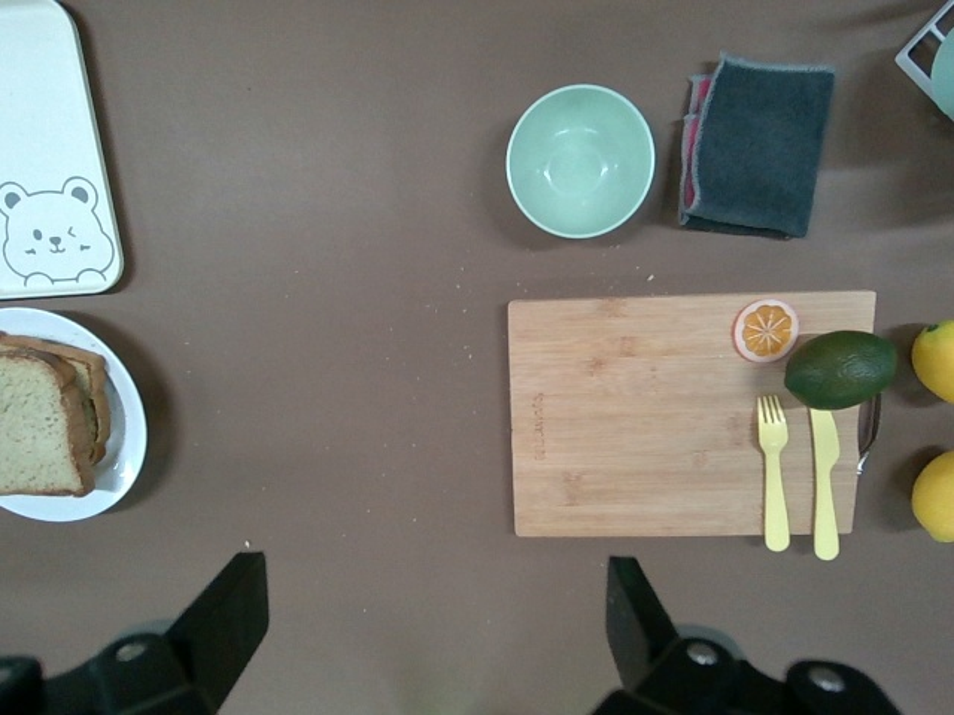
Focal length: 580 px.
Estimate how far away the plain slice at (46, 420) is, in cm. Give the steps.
True size ≈ 13.9 cm
Edges: (46, 353), (46, 495)
Apparent size = 495 - 353 = 142 px
Distance from the camera = focal length * true size / apparent size = 580 * 13.9 / 142 = 56.8 cm
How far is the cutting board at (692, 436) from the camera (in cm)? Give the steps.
True size ≈ 23.6 cm
Edges: (691, 297), (694, 535)
Apparent size = sqrt((694 - 691)^2 + (535 - 297)^2) = 238 px
Distance from the camera = focal length * true size / apparent size = 580 * 23.6 / 238 = 57.5 cm
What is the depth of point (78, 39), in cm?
52.9
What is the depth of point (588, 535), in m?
0.576
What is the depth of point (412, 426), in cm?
58.4
